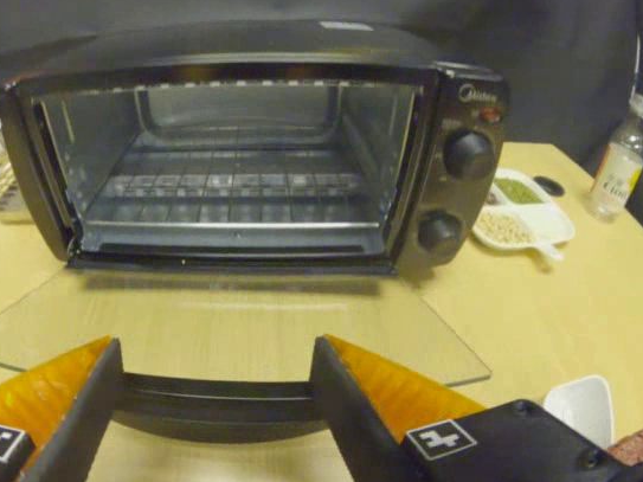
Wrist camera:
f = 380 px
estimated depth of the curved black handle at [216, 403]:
14.3 cm
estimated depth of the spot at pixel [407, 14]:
51.6 cm
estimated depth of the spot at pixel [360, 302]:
31.9 cm
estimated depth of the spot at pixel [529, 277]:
35.6 cm
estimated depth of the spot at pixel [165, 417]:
13.8 cm
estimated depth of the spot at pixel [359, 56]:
19.8 cm
